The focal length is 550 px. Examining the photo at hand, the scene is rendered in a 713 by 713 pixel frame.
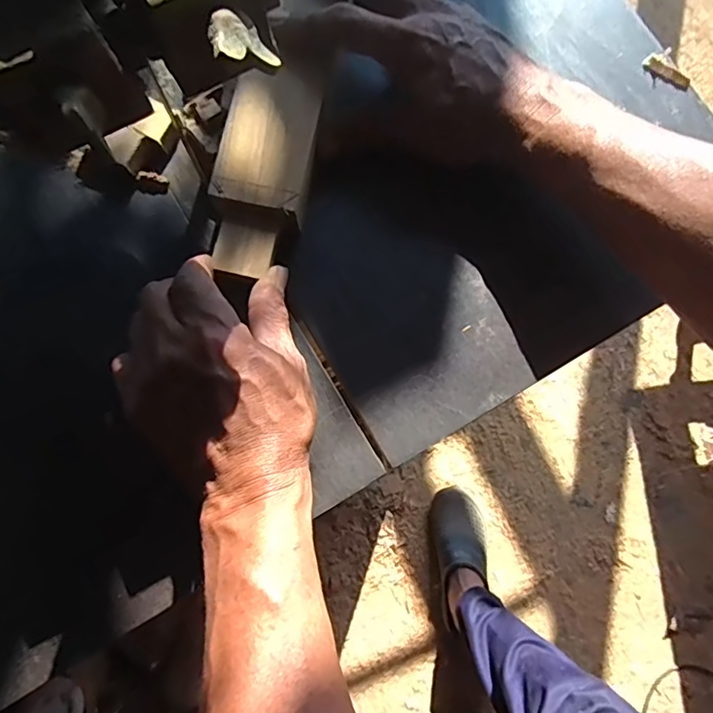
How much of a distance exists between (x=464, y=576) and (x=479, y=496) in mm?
174

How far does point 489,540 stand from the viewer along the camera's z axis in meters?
1.13

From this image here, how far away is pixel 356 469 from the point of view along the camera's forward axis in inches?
12.02

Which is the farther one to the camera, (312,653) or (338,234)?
(338,234)

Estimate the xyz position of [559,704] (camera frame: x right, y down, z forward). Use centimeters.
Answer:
(26.5, 45.3, 71.1)

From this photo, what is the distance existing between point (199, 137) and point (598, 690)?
81.2cm

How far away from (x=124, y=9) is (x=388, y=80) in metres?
0.17

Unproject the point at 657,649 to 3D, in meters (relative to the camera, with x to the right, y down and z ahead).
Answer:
(0.600, 0.584, 1.089)

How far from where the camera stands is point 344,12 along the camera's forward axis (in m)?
0.29

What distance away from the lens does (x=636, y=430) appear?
117.4 cm

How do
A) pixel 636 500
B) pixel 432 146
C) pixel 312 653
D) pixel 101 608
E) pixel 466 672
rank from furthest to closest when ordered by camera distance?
pixel 636 500 → pixel 466 672 → pixel 432 146 → pixel 101 608 → pixel 312 653

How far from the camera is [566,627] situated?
3.572ft

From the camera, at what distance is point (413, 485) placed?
1139 mm

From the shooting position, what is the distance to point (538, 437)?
46.19 inches

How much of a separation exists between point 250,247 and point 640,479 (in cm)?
111.7

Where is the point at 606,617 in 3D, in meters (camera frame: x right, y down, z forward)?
(0.500, 0.523, 1.092)

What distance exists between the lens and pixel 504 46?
1.004 feet

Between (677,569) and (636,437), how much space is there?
270 millimetres

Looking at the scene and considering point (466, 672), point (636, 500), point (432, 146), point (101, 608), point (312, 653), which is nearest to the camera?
point (312, 653)

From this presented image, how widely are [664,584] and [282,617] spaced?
1152 mm

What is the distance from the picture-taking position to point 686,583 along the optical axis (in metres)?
1.10

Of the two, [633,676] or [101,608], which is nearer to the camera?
[101,608]

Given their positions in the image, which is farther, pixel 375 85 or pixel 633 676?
pixel 633 676
